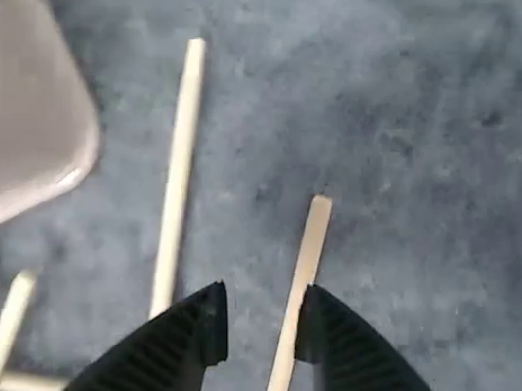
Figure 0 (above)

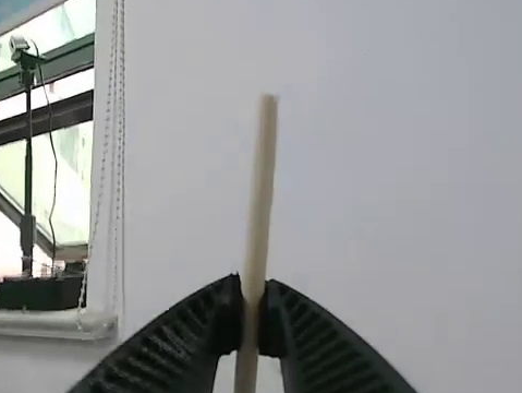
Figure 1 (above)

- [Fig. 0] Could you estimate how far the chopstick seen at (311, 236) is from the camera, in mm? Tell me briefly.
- Estimated at 142 millimeters.
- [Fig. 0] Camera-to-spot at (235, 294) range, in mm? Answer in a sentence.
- It's 147 millimeters away.
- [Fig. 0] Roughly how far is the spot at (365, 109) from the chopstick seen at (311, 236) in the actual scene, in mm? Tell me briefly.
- Looks like 38 millimeters.
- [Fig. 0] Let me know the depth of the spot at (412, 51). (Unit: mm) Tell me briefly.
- 134 millimeters or so.
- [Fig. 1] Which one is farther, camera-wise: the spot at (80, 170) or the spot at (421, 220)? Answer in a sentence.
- The spot at (80, 170) is deeper.
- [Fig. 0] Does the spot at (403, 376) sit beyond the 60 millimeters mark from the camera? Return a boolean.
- true
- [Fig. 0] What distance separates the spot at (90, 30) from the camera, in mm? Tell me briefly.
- About 149 millimeters.
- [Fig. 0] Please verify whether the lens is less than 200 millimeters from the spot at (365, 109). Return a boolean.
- true
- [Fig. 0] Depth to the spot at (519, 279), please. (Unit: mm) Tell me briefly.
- Estimated at 132 millimeters.
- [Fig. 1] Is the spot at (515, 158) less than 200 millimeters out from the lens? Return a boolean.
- false
